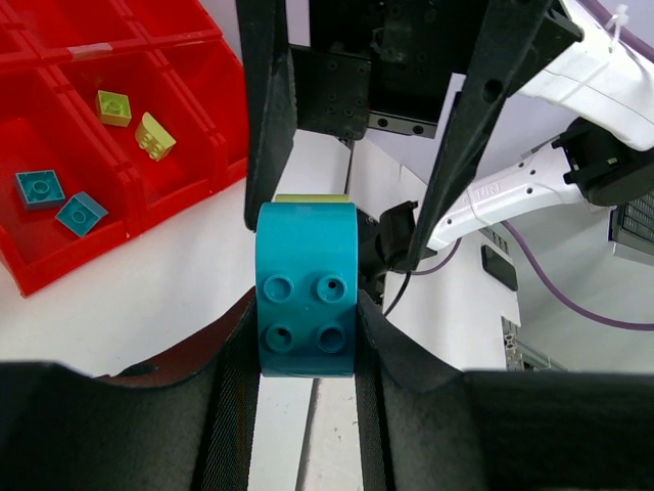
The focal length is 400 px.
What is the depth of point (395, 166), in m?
0.847
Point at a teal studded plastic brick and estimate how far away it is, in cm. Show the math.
Location: (83, 212)
Edge pixels: (67, 227), (94, 201)
Apparent size = sqrt((94 - 67)^2 + (227 - 201)^2) = 37 px
True size: about 3.7 cm
Distance = focal length * true size / apparent size = 400 * 3.7 / 37 = 40.0 cm
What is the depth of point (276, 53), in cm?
16.8
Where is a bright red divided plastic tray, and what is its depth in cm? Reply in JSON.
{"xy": [66, 50], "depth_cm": 37.8}
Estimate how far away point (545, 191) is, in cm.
44.7
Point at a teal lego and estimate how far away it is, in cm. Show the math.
Location: (308, 242)
Edge pixels: (306, 203), (306, 376)
Apparent size = 376 - 203 = 173 px
True size: about 5.5 cm
Distance = focal length * true size / apparent size = 400 * 5.5 / 173 = 12.7 cm
